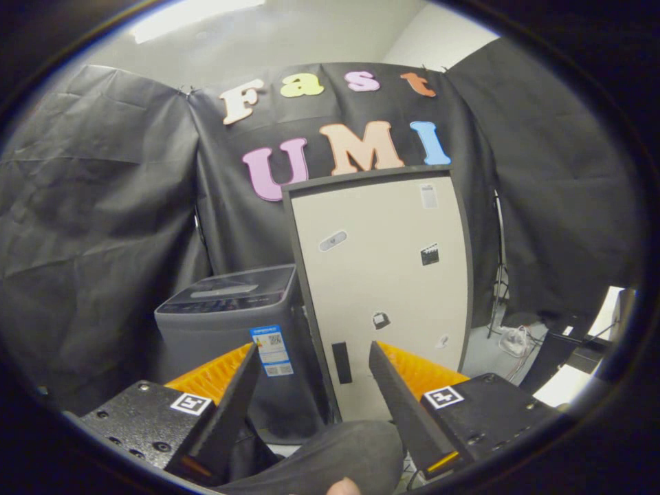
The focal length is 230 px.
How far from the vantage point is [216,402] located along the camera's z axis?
68mm

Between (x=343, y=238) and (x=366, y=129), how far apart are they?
0.724 meters

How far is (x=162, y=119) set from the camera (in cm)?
64.3

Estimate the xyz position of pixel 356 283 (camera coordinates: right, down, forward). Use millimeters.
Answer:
(50, 77, 414)

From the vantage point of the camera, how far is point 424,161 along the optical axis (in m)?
0.851

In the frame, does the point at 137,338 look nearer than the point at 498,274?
Yes

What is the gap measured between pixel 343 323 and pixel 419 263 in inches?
7.83

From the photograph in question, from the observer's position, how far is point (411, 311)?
16.50 inches

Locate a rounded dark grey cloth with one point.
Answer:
(345,450)

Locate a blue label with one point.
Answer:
(271, 349)

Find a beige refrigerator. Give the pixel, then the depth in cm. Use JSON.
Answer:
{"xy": [383, 275], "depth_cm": 41.2}

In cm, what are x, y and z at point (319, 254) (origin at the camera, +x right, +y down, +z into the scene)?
(-1.9, 1.4, 40.9)

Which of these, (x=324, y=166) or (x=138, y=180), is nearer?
(x=138, y=180)

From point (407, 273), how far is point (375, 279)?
0.210 feet

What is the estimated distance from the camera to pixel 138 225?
1.792 feet

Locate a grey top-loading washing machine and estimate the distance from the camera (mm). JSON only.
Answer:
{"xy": [228, 330], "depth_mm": 361}

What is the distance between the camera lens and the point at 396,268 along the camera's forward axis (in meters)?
0.411

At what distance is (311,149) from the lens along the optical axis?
0.854m

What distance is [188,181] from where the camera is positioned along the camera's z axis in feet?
2.660

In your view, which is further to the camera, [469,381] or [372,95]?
[372,95]

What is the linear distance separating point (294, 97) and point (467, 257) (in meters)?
1.036
